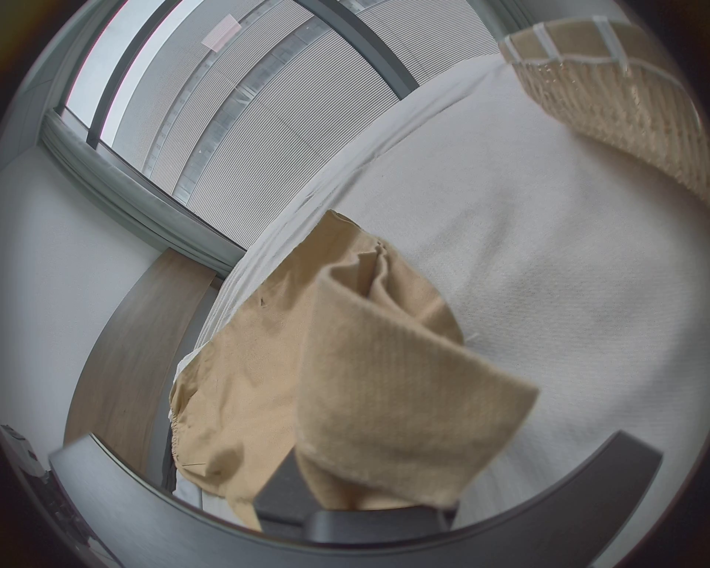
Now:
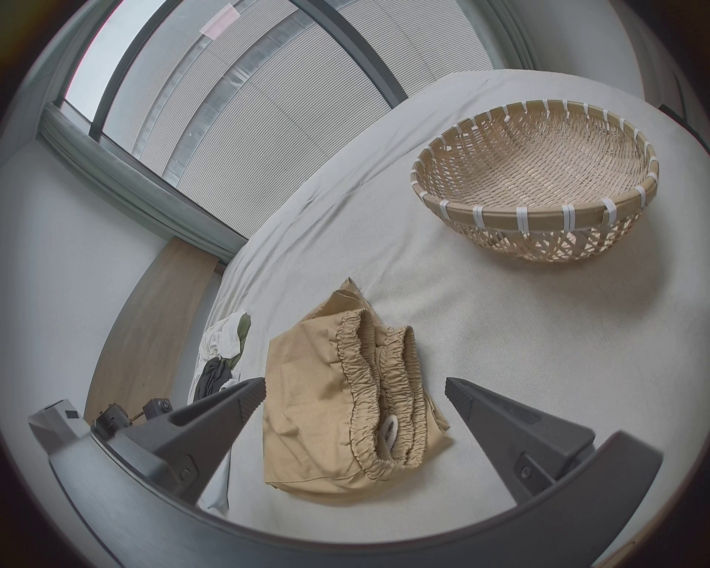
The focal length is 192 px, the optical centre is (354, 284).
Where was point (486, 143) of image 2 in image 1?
out of view
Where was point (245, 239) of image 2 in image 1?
[244, 250]
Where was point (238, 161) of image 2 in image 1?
[235, 164]
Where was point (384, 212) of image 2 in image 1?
[426, 170]
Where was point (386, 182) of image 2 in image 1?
[418, 141]
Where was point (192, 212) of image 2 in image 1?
[187, 221]
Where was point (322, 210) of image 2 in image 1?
[322, 199]
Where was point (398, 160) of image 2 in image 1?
[429, 120]
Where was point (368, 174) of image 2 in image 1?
[386, 144]
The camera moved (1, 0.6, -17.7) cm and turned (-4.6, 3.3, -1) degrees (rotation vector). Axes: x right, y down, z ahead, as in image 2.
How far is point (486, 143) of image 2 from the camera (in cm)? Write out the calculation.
In image 1: out of view, so can't triangulate
Depth ≈ 21.5 cm
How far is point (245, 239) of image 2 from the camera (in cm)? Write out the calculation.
In image 1: (244, 250)
Lens distortion: too large to triangulate
Depth ≈ 125.9 cm
